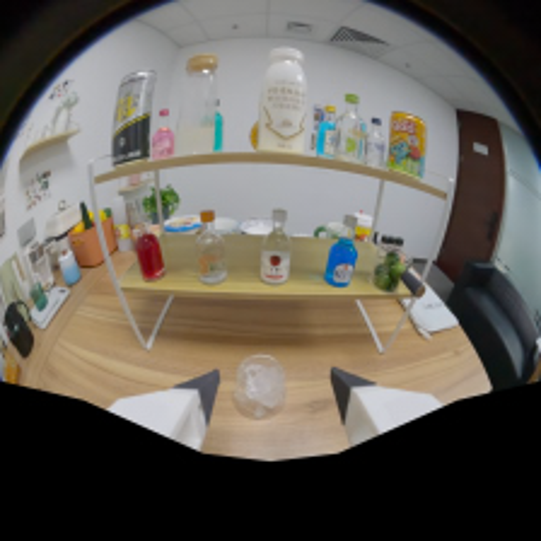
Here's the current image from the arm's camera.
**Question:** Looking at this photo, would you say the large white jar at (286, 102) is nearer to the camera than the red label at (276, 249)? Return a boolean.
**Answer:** True

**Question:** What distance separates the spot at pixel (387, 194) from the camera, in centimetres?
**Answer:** The camera is 195.7 cm from the spot at pixel (387, 194).

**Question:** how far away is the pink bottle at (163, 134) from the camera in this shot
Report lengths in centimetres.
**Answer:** Approximately 25.9 cm.

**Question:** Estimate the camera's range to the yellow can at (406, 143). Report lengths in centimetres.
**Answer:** Roughly 18.1 cm from the viewpoint.

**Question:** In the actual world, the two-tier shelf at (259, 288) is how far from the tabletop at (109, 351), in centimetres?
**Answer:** ~35.5 cm

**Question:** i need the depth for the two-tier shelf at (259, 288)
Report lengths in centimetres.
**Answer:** The depth is 28.0 cm.

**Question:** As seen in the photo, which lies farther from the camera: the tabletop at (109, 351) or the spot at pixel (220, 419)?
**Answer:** I'd go with the tabletop at (109, 351).

